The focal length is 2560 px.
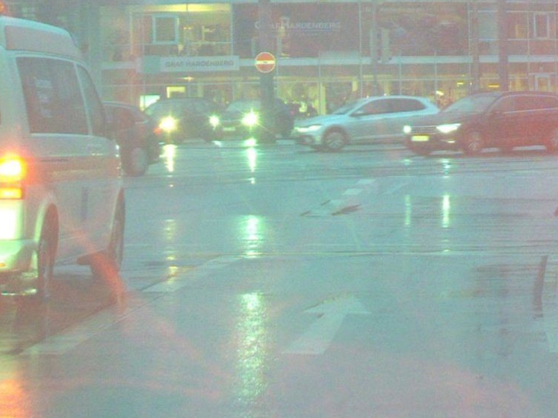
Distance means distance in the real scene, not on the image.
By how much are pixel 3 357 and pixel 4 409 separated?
1.15 feet

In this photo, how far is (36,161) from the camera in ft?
58.3

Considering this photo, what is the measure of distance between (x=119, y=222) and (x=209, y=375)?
3.20 meters

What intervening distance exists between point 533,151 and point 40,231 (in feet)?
11.3

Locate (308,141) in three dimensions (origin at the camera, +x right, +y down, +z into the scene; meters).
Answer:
(0.91, -2.02, 76.77)

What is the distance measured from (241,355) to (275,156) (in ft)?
193

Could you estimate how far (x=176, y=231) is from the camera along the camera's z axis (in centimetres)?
1783

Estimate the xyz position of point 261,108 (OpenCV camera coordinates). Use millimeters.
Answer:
(-537, -2993, 76672)

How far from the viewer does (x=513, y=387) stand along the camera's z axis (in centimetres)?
1735

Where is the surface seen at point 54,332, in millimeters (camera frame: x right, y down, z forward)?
(-1544, 846, 17740)

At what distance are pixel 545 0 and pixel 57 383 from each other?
4.26m

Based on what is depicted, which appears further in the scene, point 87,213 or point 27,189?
point 87,213

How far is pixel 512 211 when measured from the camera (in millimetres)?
17512

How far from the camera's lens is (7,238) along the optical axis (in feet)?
58.2

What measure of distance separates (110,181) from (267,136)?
59118 mm

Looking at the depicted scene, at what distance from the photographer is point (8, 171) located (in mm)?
17739

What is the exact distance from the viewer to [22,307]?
1781 cm

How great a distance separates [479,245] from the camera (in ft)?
57.4

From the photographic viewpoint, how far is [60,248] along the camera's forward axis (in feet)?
58.4
